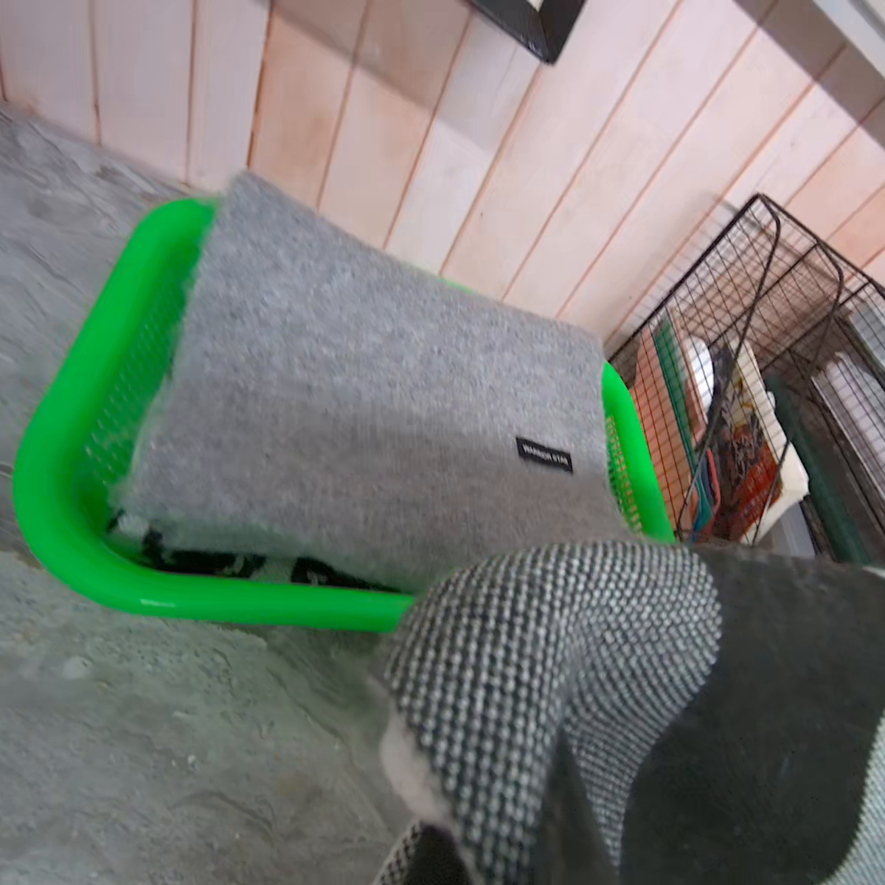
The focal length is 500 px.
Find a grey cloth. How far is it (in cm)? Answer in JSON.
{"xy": [354, 391], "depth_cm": 28.1}
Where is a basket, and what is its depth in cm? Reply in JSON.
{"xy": [79, 440], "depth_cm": 21.2}
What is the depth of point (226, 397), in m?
0.234
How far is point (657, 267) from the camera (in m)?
0.561
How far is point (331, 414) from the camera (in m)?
0.266
